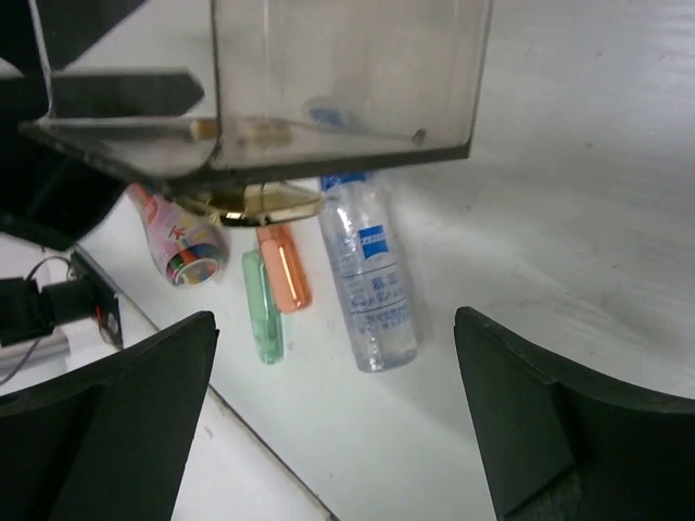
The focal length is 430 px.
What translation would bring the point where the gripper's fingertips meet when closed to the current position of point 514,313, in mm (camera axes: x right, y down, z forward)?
(74, 1, 29)

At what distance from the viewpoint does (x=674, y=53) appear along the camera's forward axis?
123 millimetres

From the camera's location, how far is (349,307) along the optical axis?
0.206 metres

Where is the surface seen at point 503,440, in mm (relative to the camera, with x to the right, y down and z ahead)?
(37, 43, 104)

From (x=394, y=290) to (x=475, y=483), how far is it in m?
0.106

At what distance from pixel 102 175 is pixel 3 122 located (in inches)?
1.36

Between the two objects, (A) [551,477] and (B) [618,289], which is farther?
(B) [618,289]

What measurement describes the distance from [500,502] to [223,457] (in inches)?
15.37

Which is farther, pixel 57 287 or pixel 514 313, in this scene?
pixel 57 287

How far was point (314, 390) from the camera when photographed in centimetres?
29.4

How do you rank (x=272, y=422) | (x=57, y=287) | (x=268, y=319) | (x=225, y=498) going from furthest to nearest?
(x=57, y=287)
(x=225, y=498)
(x=272, y=422)
(x=268, y=319)

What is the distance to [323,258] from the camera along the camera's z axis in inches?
10.10

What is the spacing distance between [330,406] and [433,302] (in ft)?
0.403

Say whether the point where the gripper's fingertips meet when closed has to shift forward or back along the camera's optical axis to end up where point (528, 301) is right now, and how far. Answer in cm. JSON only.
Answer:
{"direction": "forward", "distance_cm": 2.3}

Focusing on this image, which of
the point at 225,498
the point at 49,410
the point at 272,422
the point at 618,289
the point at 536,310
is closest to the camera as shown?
the point at 49,410

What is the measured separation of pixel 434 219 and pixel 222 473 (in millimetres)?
387

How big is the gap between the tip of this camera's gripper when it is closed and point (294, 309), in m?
0.126

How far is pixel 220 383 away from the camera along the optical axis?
40.2 centimetres

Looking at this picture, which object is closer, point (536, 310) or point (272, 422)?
point (536, 310)

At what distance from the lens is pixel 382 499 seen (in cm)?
26.9

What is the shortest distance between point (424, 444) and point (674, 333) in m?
0.136

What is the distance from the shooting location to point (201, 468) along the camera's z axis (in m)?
0.489

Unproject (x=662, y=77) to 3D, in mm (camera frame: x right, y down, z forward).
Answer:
(93, -55, 126)

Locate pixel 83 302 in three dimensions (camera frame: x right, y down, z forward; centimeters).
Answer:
(-37.9, 5.5, 60.5)

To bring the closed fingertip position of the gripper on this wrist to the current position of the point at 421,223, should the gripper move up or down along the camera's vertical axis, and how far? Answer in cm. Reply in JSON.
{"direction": "up", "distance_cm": 3.8}

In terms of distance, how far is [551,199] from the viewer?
0.515 ft

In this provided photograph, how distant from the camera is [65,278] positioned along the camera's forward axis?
0.744m
